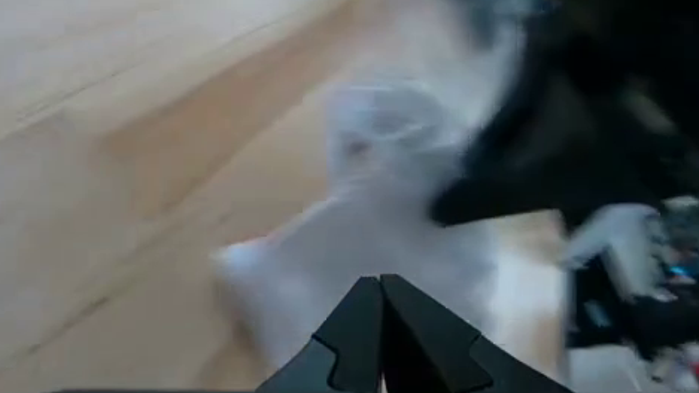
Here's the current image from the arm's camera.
Pixel (x=216, y=314) has a depth from the camera of 16.5 cm.
From the viewpoint of this photo, pixel (x=376, y=295) is 9.1 cm away.
Measured from the camera, pixel (x=255, y=383) is 16.9 cm away.
Pixel (x=195, y=280) appears at a camera distance of 16.3 cm.
Pixel (x=534, y=289) lies at roughly 43.4 cm from the camera.
The camera depth at pixel (x=112, y=116) is 15.7 cm.
The segment joining pixel (x=166, y=64) and pixel (x=255, y=383) has a length of 12.3 cm.
The estimated distance from pixel (x=112, y=116) to pixel (x=376, y=295) is 11.5 cm.
